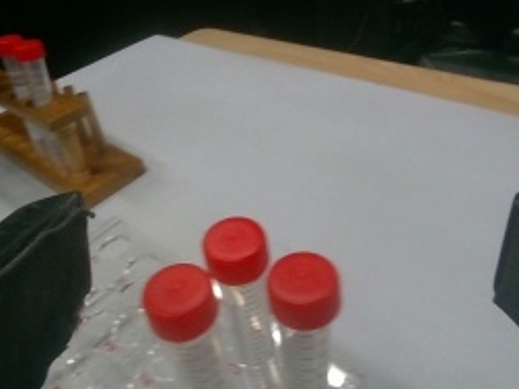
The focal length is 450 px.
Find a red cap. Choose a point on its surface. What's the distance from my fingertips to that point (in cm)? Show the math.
Where the fingertips would meet: pixel (281, 213), depth: about 11.2 cm
Red cap: pixel (303, 276), depth: about 12.5 cm
Ahead = object depth - fingertip depth = 12.5 - 11.2 = 1.3 cm
Right of the fingertips: about 0.7 cm
Down from the fingertips: about 1.9 cm
Distance = sqrt(ahead^2 + right^2 + down^2) = sqrt(1.3^2 + 0.7^2 + 1.9^2) = 2.4 cm
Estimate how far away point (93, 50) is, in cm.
124.1
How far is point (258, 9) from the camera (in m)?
1.818
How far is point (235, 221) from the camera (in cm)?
14.7
